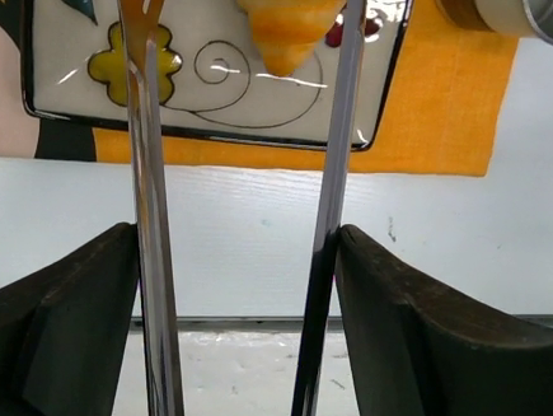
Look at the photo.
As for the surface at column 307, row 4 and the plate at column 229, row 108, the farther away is the plate at column 229, row 108.
